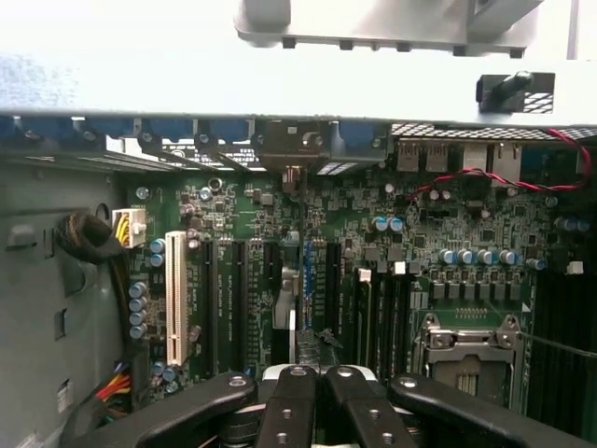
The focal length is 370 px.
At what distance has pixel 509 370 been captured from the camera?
25.0 cm

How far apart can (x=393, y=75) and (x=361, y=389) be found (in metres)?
0.081

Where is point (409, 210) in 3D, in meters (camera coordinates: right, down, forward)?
(0.073, -0.012, 0.241)

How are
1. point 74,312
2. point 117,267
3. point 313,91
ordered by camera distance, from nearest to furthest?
point 313,91
point 74,312
point 117,267

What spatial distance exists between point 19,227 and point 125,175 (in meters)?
0.088

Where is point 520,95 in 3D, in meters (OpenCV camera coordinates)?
(0.056, -0.033, 0.090)

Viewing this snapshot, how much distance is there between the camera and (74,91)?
89mm

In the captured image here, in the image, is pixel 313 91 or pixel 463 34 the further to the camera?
pixel 463 34

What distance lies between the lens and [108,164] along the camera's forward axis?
18.1 cm

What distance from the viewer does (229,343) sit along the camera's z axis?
24.8cm

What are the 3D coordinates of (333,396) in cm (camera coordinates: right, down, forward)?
(1.0, 4.5, 9.8)

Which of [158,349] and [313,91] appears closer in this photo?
[313,91]

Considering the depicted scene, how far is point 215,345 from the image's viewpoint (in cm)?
24.8

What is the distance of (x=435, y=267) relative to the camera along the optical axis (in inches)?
9.66

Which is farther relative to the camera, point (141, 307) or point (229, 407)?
point (141, 307)

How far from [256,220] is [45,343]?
13.1 centimetres

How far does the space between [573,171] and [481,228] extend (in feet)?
0.229

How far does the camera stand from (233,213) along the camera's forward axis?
0.242 metres

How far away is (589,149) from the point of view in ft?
0.697

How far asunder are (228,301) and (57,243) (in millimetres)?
107

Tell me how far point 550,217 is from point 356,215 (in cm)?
13.1

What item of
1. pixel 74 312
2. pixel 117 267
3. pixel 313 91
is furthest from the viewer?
pixel 117 267

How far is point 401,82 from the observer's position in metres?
0.089
